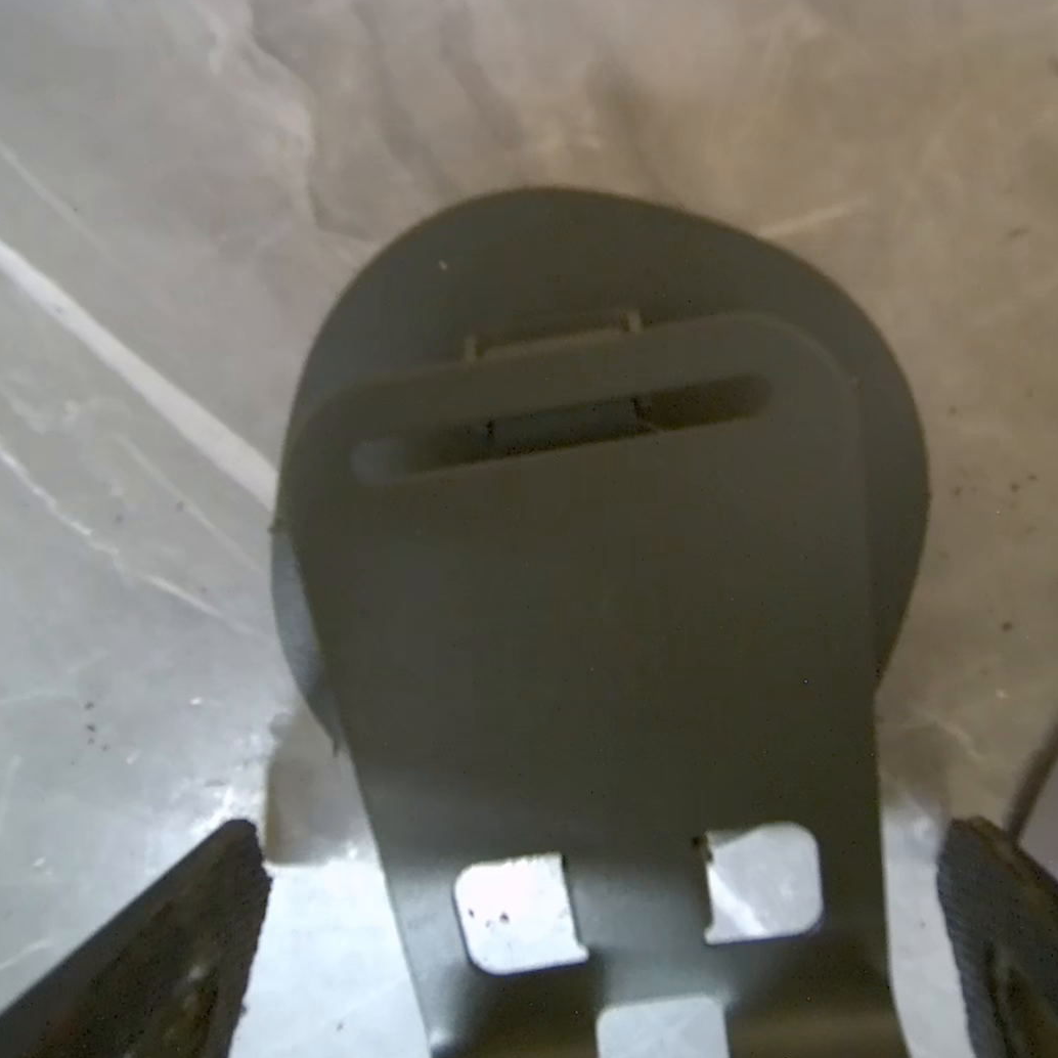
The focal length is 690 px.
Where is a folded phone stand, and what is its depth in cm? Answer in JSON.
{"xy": [587, 590], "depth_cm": 7.3}
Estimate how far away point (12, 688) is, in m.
0.095
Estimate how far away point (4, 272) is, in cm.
8.4
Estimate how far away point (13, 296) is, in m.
0.085
